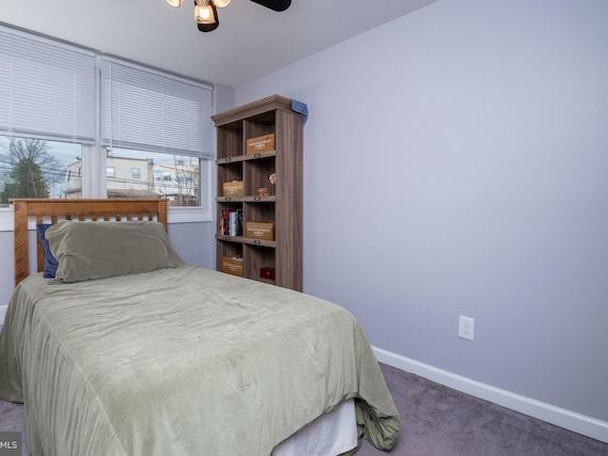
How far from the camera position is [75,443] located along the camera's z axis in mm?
899

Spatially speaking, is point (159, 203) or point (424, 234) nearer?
point (424, 234)

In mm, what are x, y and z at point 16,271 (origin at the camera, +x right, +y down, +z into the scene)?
(-1878, 286, 2196)

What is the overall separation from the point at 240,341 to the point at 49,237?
168cm

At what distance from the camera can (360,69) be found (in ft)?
8.23

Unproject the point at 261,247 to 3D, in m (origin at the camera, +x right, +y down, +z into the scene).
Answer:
(-0.39, 0.17, 3.11)

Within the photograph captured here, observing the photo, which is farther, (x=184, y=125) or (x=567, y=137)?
(x=184, y=125)

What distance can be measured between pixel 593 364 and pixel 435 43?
1.91 m

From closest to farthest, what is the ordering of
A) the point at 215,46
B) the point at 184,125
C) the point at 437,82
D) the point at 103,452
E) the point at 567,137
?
the point at 103,452 → the point at 567,137 → the point at 437,82 → the point at 215,46 → the point at 184,125

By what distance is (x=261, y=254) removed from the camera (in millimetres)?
3125

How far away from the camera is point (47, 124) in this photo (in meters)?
2.37

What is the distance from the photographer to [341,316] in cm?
150

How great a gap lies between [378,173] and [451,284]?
866 millimetres

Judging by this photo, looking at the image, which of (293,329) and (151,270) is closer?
(293,329)

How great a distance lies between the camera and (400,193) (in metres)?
2.34

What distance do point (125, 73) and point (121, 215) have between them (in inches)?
45.3

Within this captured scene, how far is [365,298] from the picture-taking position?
101 inches

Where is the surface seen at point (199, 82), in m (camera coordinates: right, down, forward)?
(-0.99, -1.37, 3.24)

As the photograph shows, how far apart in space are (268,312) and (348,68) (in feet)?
6.39

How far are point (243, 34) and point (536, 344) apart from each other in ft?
8.54

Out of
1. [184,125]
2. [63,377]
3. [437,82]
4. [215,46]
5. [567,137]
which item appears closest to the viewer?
[63,377]

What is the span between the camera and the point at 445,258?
7.08 ft

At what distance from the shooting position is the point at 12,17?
212 centimetres
